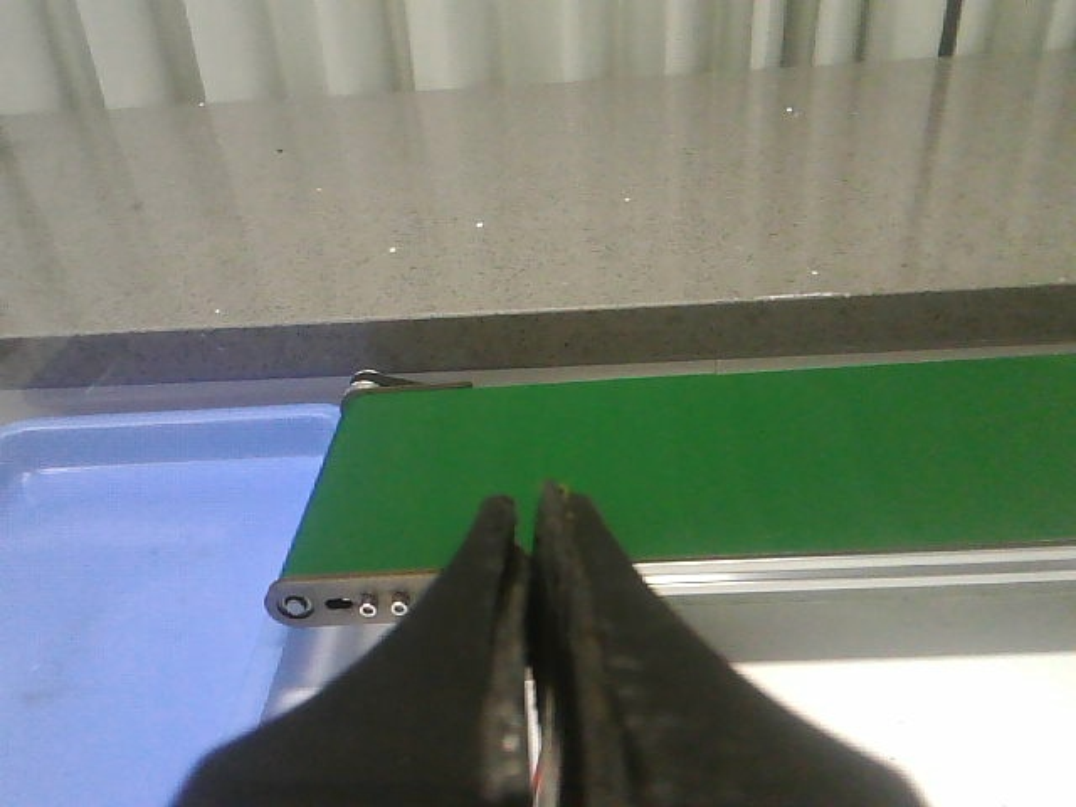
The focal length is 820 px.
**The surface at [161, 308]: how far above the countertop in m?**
0.000

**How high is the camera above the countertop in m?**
0.242

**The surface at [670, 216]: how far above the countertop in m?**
0.000

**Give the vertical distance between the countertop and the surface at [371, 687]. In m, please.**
0.184

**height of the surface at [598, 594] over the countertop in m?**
0.175

